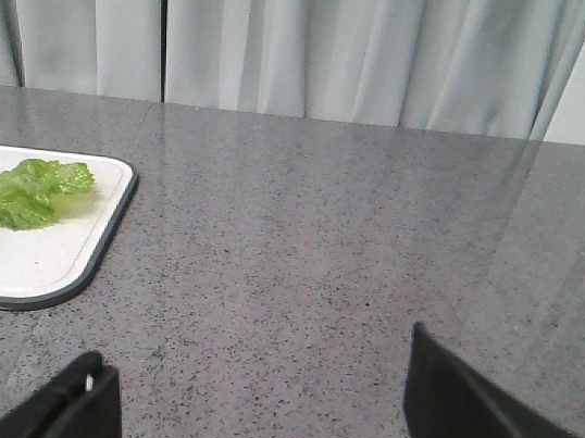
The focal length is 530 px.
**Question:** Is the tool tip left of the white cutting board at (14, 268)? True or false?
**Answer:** False

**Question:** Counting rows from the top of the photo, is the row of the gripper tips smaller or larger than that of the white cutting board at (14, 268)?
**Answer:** The row number is larger for the gripper tips.

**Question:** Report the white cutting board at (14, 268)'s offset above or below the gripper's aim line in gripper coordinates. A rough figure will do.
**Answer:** Go 9 centimetres down.

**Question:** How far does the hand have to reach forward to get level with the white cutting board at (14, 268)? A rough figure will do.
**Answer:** Around 27 centimetres to go.

